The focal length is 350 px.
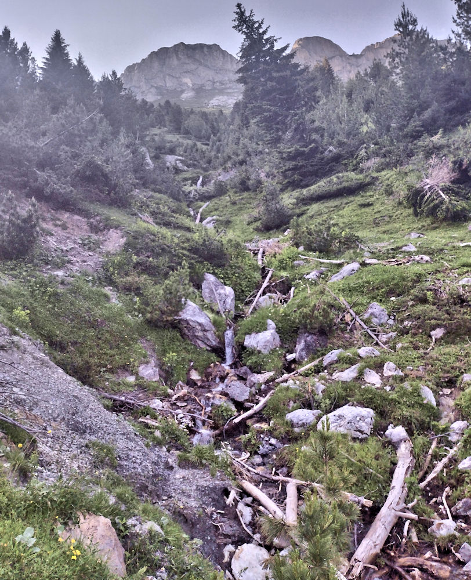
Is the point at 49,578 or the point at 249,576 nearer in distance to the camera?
the point at 49,578

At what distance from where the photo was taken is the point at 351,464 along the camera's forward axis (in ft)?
18.5

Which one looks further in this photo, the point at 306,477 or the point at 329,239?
the point at 329,239

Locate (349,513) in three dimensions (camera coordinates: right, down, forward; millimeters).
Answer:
(1232, 2416, 3830)

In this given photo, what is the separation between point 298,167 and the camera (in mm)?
25312

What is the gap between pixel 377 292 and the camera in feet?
33.5

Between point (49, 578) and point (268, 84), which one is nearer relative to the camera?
point (49, 578)

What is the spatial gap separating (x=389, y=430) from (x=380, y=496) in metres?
1.27

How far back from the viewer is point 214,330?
10.7 m

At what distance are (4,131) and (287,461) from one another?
1803 cm

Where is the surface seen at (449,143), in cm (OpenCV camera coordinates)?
(1108, -759, 1838)

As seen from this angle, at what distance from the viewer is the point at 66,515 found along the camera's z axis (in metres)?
3.63

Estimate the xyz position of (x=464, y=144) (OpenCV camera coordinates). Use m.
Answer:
(10.77, -6.85, 16.64)

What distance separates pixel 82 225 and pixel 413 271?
12.4 metres

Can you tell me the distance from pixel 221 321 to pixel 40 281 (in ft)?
17.1

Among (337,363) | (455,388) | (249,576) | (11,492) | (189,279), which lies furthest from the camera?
(189,279)

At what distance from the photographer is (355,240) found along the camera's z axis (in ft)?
44.7

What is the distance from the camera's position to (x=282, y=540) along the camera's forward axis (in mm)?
4848

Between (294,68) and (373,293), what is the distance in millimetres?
30975

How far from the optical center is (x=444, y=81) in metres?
26.6

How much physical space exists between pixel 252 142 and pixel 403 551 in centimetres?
3420

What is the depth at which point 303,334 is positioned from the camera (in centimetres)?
991

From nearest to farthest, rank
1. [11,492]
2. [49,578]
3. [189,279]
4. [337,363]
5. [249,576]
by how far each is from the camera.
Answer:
[49,578], [11,492], [249,576], [337,363], [189,279]
